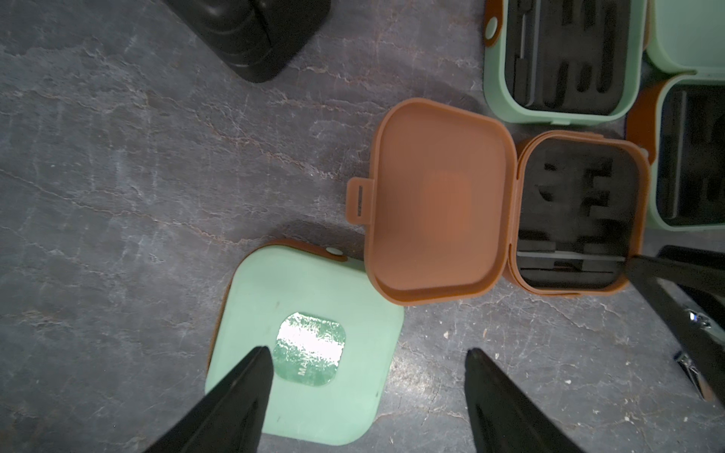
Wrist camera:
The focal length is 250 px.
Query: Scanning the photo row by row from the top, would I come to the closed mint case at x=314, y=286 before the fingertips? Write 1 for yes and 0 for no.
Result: 1.
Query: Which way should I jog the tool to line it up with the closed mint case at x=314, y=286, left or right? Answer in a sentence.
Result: Relative to my fingers, the closed mint case is on my left.
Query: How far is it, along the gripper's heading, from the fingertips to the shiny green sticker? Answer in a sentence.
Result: Measured along the approach axis, the fingertips are short of the shiny green sticker by 4.2 centimeters.
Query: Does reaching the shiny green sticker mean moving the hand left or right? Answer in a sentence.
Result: The shiny green sticker is positioned to the gripper's left.
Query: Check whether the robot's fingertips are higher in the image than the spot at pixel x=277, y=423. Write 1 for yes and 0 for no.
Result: 1.
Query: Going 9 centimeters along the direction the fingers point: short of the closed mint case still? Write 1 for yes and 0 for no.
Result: 0
